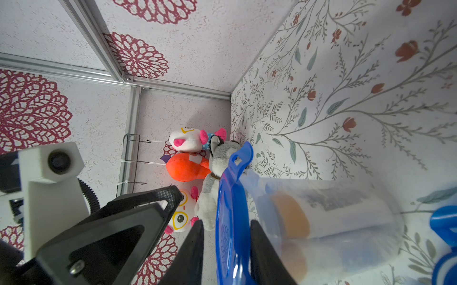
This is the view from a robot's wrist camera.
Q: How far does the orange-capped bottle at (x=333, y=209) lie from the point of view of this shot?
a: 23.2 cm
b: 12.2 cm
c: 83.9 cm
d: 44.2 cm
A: b
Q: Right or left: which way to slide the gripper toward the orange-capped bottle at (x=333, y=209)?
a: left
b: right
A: b
